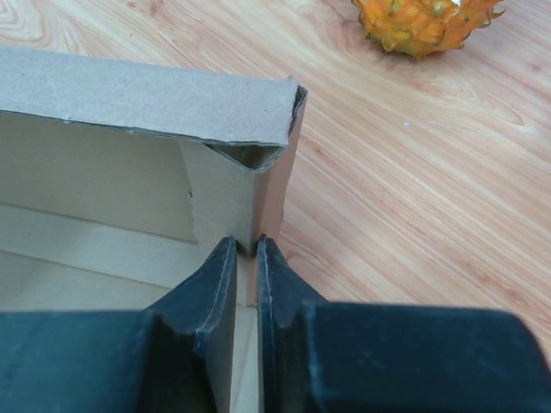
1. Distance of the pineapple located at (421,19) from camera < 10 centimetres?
nope
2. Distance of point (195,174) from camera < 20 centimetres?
yep
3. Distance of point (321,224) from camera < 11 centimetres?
nope
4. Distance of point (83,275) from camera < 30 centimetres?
yep
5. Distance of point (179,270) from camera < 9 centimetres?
nope
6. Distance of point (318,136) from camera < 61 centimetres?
yep
